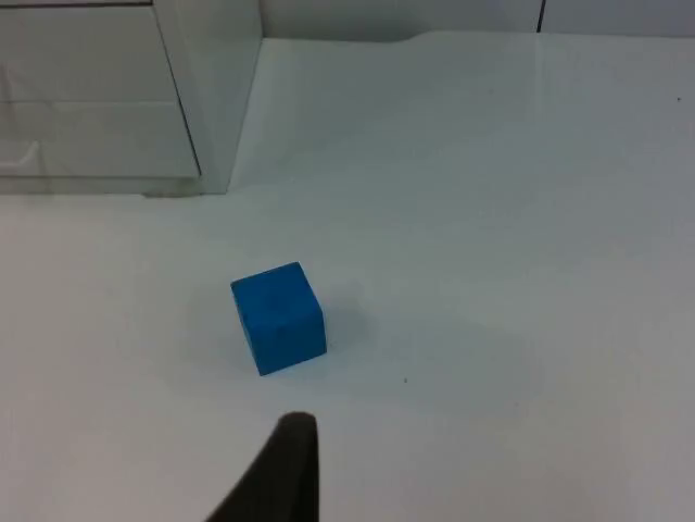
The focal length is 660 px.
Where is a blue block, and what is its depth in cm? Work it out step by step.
Pixel: (279, 318)
Opposite edges: (266, 271), (297, 364)
Size in pixels = sqrt((297 - 266)^2 + (364 - 271)^2) = 98 px
Real size ≈ 6.8 cm
Depth = focal length * real size / size in pixels = 660 * 6.8 / 98 = 45.8 cm
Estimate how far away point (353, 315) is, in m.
0.486
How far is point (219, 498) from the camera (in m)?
0.402
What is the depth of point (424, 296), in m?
0.495
